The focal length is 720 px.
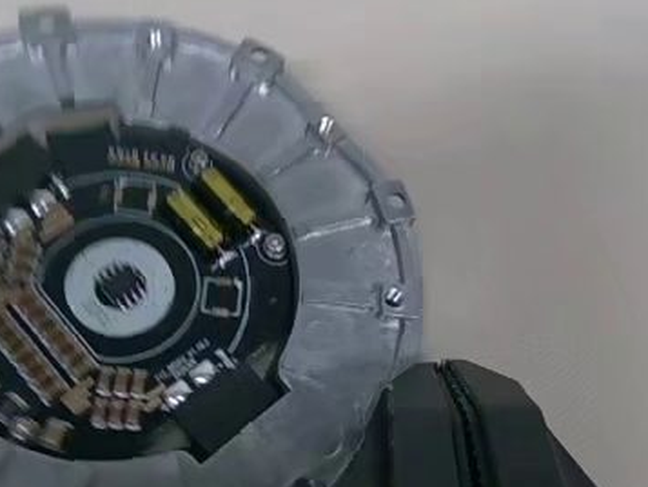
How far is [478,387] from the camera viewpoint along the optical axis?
3.33 inches

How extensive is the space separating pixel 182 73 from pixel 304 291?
0.121 ft

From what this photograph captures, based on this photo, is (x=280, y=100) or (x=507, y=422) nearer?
(x=507, y=422)

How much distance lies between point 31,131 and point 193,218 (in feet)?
0.083

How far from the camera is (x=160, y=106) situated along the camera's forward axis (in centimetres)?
10.5

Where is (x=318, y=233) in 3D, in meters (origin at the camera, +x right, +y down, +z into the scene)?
(-0.001, -0.001, 0.099)

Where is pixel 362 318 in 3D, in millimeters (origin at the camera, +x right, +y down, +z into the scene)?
(5, 10, 96)

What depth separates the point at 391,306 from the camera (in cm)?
9.8

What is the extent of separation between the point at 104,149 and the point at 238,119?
1.9 cm

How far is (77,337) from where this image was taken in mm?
94

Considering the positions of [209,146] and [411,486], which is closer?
[411,486]

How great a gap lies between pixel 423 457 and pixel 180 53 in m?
0.069

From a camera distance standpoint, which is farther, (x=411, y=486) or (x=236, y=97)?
(x=236, y=97)

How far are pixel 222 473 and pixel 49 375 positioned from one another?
0.083 ft

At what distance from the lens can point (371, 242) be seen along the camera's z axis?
0.327 ft

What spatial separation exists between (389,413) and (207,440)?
2.5 centimetres

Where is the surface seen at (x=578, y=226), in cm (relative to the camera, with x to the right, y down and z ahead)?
(4.3, -0.3, 12.1)

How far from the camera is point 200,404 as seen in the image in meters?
0.091

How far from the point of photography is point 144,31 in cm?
10.7

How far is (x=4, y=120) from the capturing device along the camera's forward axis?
102mm

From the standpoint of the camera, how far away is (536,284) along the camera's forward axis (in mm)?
117
